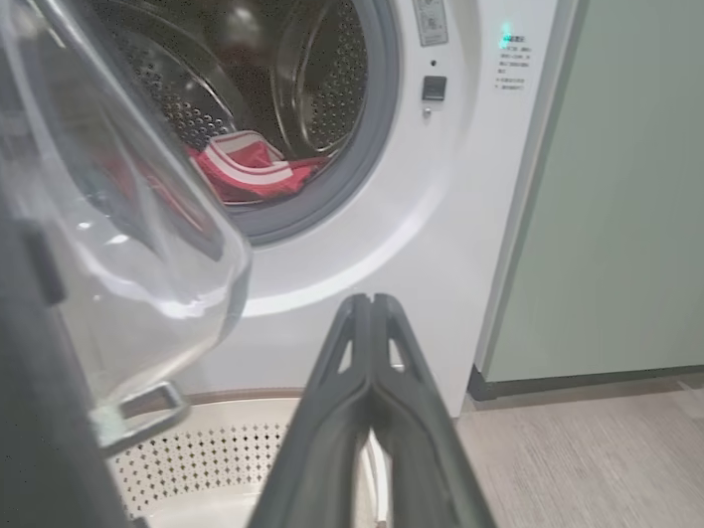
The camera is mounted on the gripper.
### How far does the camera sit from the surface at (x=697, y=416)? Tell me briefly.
Measured from the camera, the surface at (x=697, y=416) is 30.9in away.

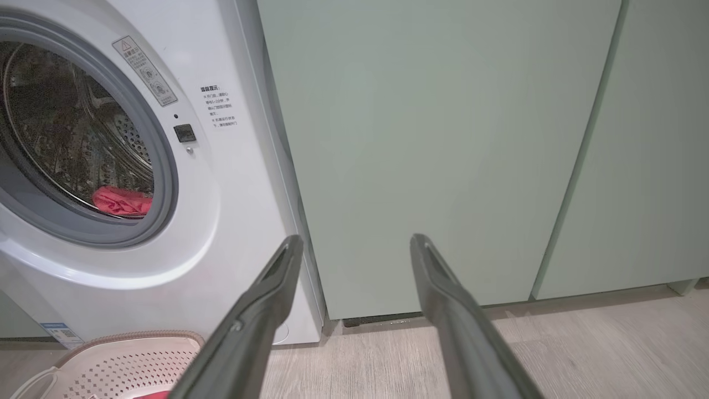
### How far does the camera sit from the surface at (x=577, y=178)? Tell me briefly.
Measured from the camera, the surface at (x=577, y=178) is 16.6in away.

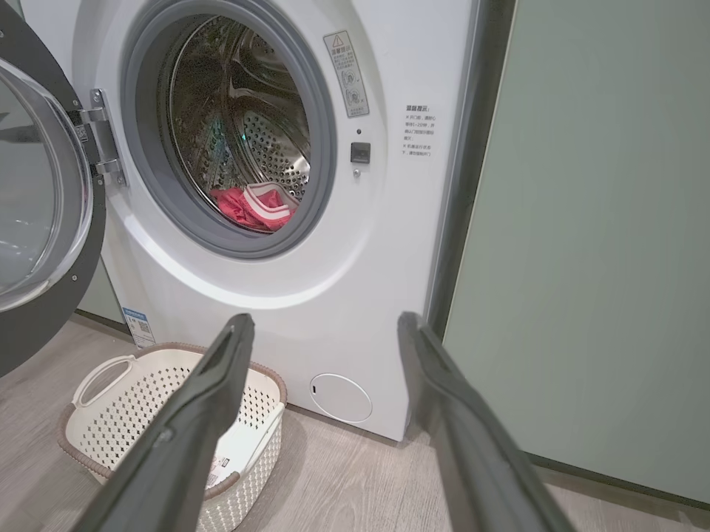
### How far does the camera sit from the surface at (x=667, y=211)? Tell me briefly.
Measured from the camera, the surface at (x=667, y=211) is 14.6in away.

